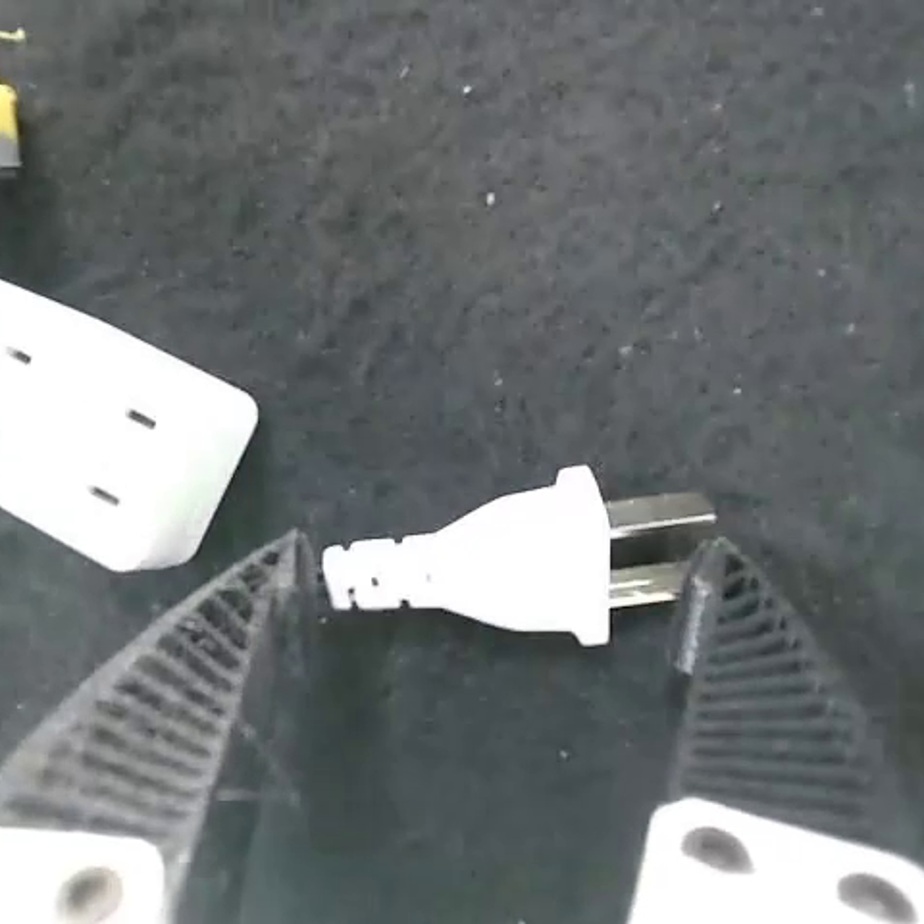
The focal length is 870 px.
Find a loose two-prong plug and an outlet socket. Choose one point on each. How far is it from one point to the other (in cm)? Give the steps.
Loose two-prong plug: pixel (547, 553), depth ~ 11.8 cm
Outlet socket: pixel (76, 441), depth ~ 12.1 cm
Gap across the image ~ 6.6 cm
Depth gap = 12.1 - 11.8 = 0.3 cm
Total distance = sqrt(gap across the image**2 + depth gap**2) = sqrt(6.6**2 + 0.3**2) = 6.6 cm
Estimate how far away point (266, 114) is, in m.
0.139
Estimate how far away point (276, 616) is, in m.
0.112
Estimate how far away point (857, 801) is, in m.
0.080
